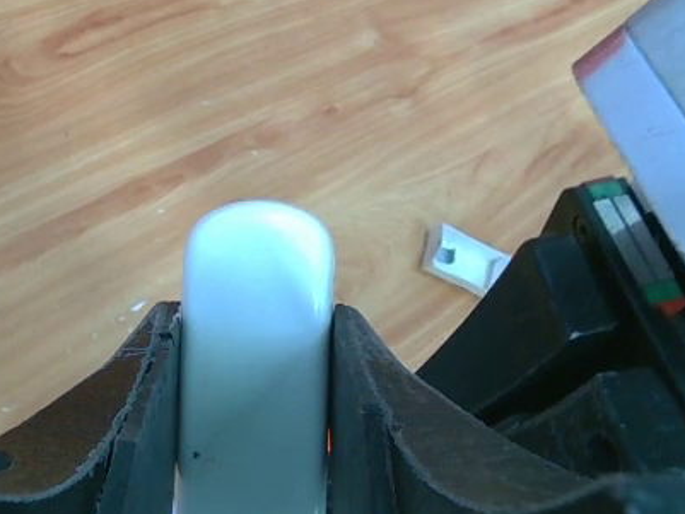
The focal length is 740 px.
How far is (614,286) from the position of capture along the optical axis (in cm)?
14.1

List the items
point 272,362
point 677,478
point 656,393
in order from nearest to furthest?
point 677,478 → point 272,362 → point 656,393

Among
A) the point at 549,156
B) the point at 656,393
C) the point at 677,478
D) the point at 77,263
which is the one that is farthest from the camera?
the point at 549,156

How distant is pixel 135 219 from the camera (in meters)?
0.384

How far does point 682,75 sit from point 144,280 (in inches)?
12.51

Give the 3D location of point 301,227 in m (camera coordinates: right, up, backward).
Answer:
(-0.008, 0.005, -0.131)

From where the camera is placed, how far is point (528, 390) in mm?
152

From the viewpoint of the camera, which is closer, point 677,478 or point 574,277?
point 677,478

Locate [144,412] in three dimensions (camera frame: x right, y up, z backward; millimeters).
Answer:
(-24, -19, -89)

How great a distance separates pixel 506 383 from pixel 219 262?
64 millimetres

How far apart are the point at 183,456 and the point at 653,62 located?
77 millimetres

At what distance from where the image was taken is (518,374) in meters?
0.150

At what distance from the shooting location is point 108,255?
37.2 centimetres

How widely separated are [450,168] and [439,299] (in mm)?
91

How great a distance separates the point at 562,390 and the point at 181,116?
31.3cm

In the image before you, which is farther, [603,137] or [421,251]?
[603,137]

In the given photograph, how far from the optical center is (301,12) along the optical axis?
0.473 m

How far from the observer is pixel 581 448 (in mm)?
137

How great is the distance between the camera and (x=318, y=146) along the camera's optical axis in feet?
1.478

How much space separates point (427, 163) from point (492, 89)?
8.9 centimetres

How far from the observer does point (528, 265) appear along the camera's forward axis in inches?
5.69

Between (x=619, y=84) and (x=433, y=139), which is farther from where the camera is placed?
(x=433, y=139)

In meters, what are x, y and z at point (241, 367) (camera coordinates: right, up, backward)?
(-0.015, -0.016, -0.107)
